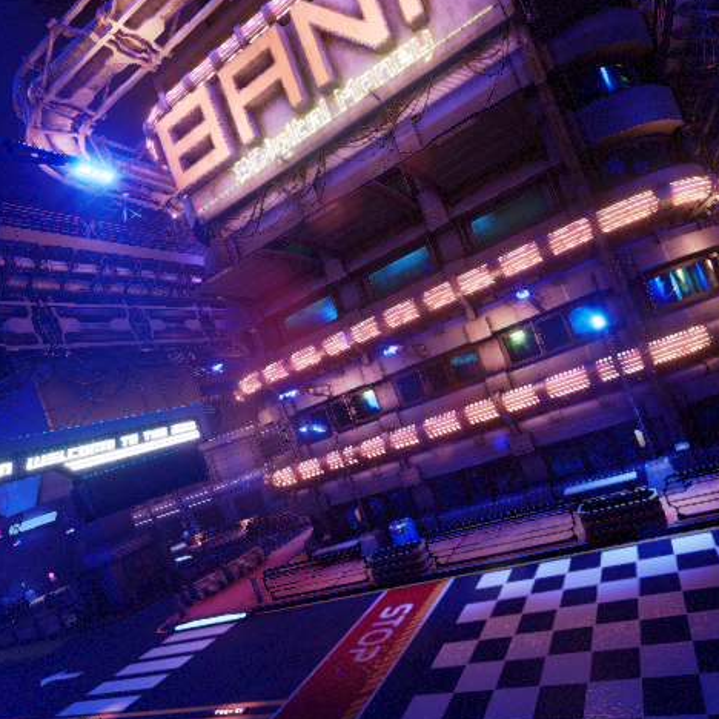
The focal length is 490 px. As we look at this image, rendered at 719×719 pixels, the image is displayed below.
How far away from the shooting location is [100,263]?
28824mm

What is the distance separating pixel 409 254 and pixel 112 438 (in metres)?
14.2

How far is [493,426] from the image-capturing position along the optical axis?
18867mm

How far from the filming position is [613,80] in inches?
674

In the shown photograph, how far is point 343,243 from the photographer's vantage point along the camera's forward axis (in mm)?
20405

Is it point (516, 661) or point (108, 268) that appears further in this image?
point (108, 268)

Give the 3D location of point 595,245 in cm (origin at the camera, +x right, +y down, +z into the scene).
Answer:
(824, -395, 1648)

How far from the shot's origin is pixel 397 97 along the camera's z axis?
19.1 m

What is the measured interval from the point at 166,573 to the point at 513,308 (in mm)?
26372

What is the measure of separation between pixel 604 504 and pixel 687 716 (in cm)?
751

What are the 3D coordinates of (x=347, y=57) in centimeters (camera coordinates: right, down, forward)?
(-31, -1152, 1960)

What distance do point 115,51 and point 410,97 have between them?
12902 mm

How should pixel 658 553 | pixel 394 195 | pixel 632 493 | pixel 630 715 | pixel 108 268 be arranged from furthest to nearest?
pixel 108 268
pixel 394 195
pixel 632 493
pixel 658 553
pixel 630 715

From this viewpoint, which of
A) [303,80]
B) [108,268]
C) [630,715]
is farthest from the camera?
[108,268]

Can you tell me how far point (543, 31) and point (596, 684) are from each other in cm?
1865

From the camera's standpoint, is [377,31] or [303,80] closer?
[377,31]

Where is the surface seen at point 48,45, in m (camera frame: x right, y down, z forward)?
(-12.98, -13.23, 23.11)

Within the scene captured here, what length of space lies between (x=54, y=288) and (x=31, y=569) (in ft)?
135

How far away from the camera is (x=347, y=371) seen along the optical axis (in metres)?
21.8

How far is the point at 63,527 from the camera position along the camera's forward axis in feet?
189

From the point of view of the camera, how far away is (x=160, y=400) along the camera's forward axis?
109 feet

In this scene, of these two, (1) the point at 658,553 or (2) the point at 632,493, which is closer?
(1) the point at 658,553

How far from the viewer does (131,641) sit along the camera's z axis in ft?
75.4
